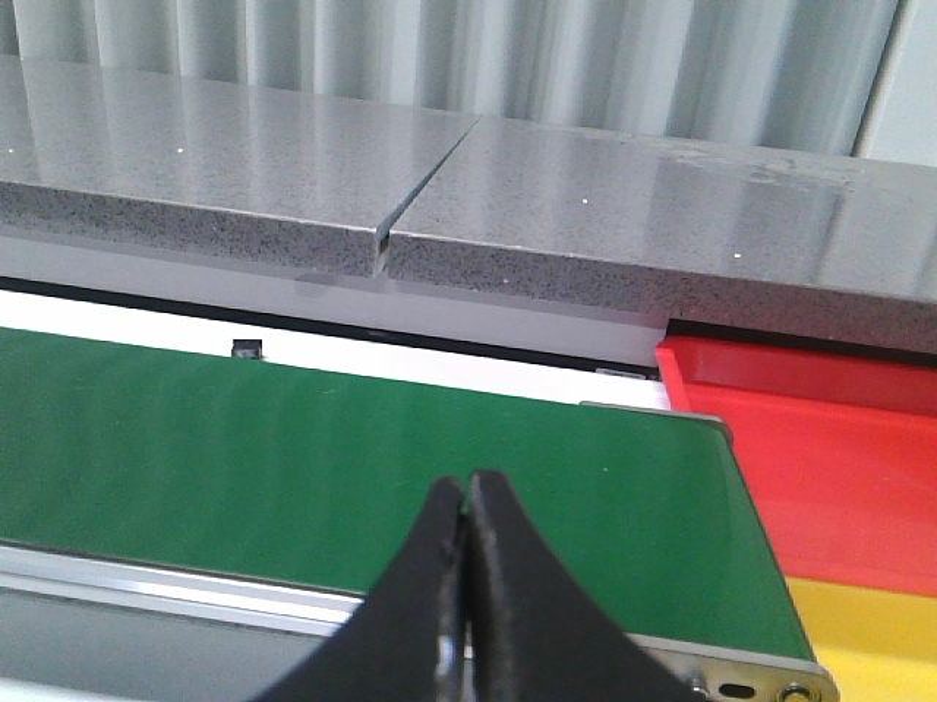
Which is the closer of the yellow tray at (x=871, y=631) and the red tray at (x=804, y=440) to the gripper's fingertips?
the yellow tray

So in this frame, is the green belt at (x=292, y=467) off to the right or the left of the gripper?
left

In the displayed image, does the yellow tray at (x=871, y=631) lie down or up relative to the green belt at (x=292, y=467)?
down

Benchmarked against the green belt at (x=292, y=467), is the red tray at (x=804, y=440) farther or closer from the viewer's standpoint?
farther

